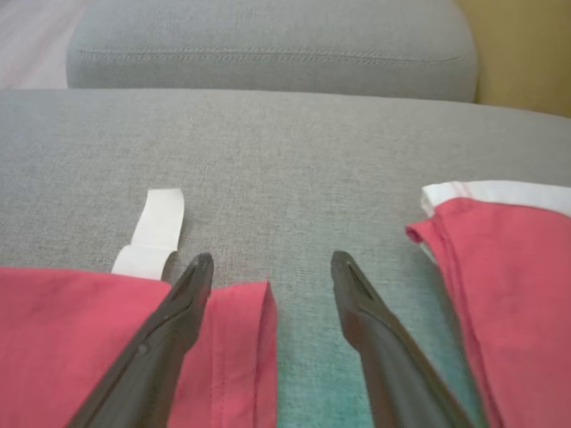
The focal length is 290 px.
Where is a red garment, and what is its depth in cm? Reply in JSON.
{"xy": [8, 336], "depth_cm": 12.2}
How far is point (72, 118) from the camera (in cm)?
21.5
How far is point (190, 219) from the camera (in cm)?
16.1
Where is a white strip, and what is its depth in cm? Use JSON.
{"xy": [143, 256], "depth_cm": 14.5}
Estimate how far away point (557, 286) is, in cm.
10.4
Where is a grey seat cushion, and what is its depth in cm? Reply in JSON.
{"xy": [381, 48], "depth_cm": 32.9}
